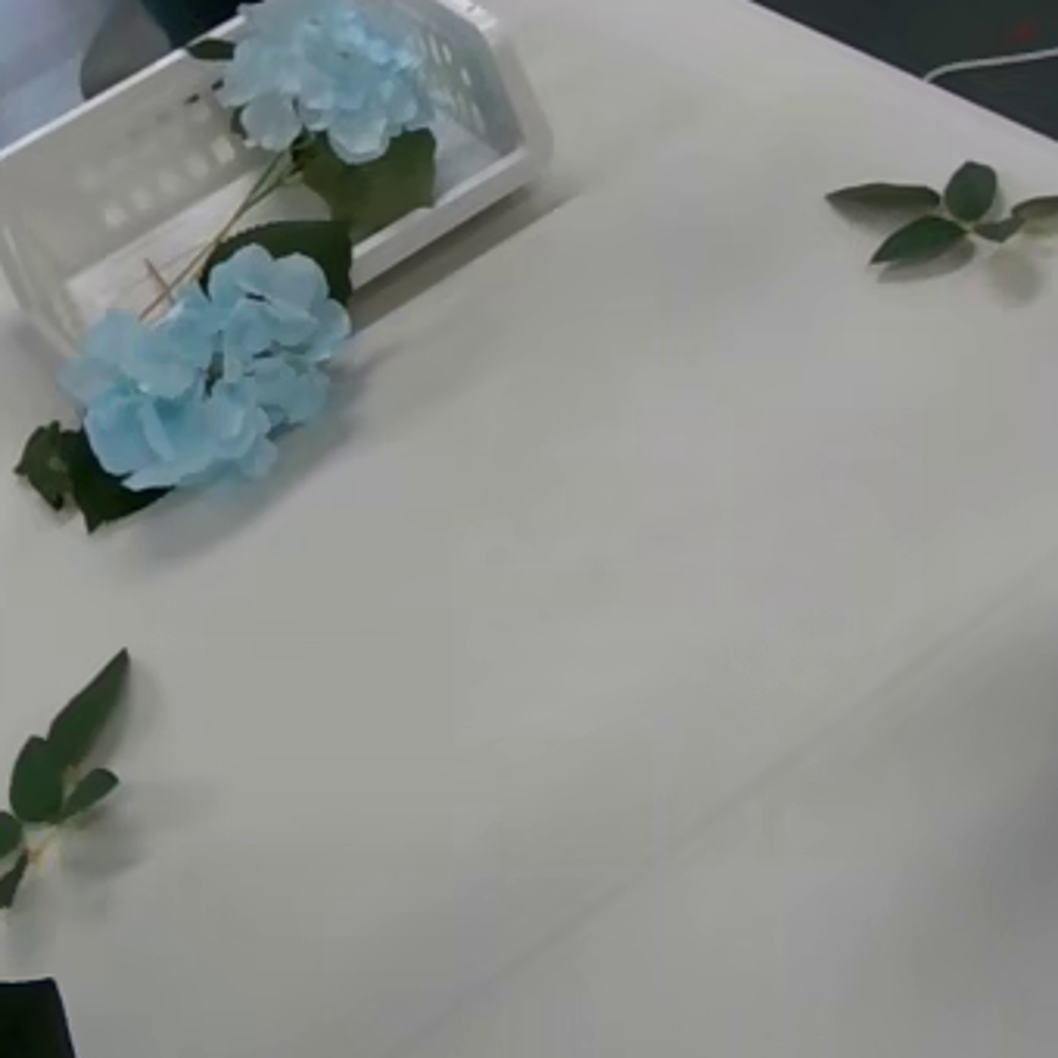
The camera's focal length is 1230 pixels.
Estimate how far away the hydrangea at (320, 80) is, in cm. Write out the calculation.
Physical span ≈ 12.0 cm
Endpoints: (240, 120), (405, 38)
Apparent span = sqrt((405 - 240)^2 + (120 - 38)^2) = 184 px
Depth = focal length * physical span / apparent span = 1230 * 12.0 / 184 = 80.2 cm
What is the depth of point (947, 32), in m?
2.180
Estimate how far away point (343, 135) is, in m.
0.777
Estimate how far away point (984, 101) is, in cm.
201.4
